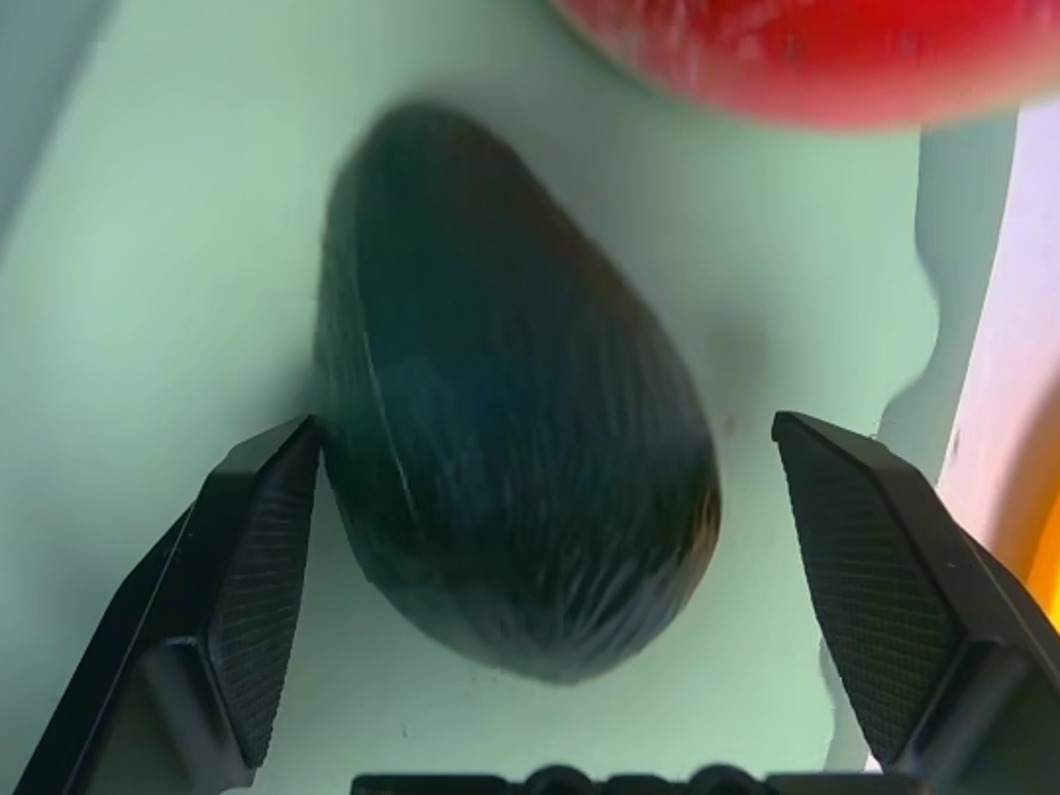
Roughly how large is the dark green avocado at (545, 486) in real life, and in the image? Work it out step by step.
True size ≈ 8.2 cm
Endpoints: (326, 232), (664, 625)
Apparent size = √((664 - 326)² + (625 - 232)²) = 518 px
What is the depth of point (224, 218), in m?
0.129
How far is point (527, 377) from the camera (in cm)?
10.6
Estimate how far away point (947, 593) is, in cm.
8.2
